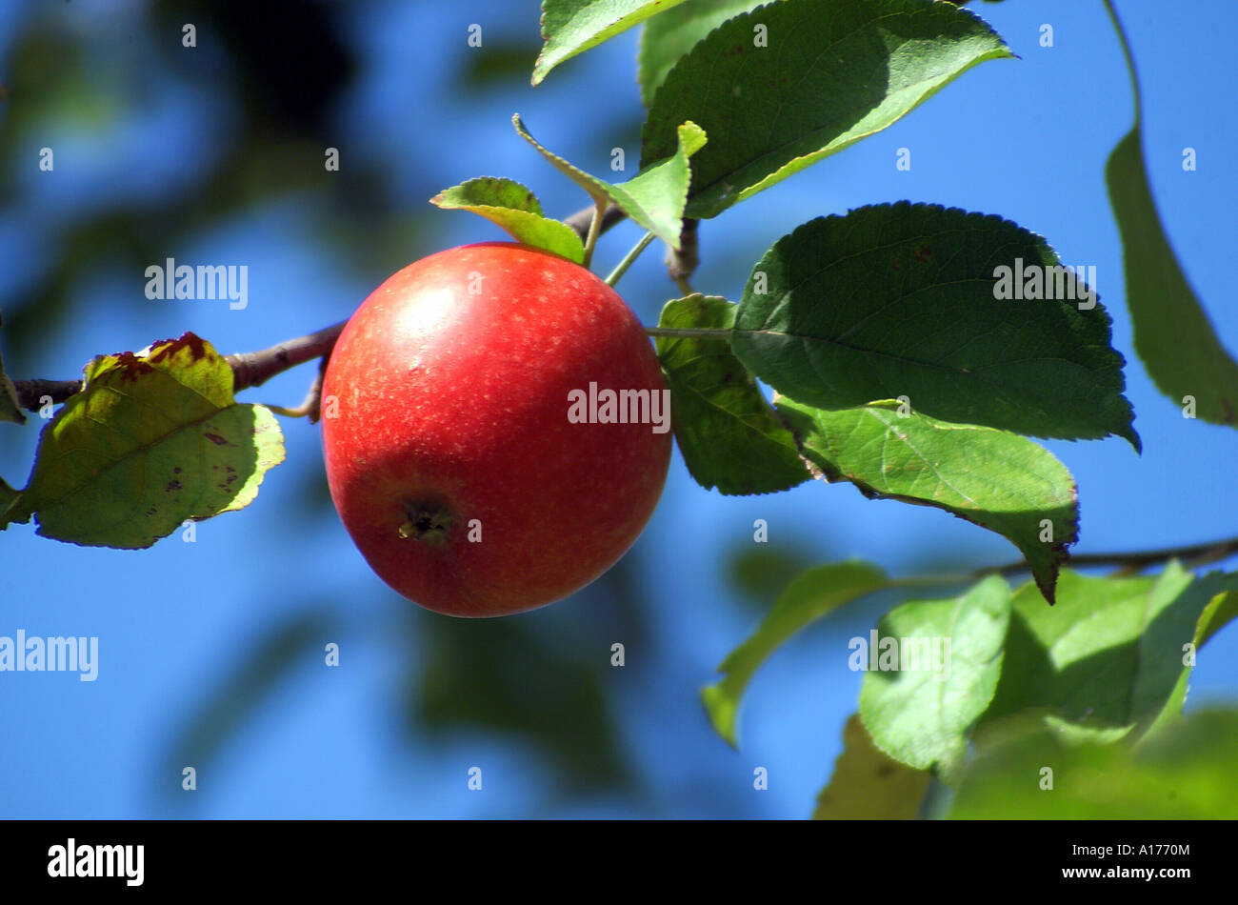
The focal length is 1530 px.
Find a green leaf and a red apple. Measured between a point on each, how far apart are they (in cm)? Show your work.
Green leaf: at (928, 325), depth ≈ 28.7 cm
Red apple: at (493, 429), depth ≈ 28.2 cm
Difference across the image ≈ 8.3 cm
Depth difference = 28.7 − 28.2 = 0.5 cm
Distance = √(difference across the image² + depth difference²) = √(8.3² + 0.5²) = 8.3 cm
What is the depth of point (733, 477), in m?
0.314
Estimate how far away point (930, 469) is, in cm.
29.3
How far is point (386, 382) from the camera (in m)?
0.289
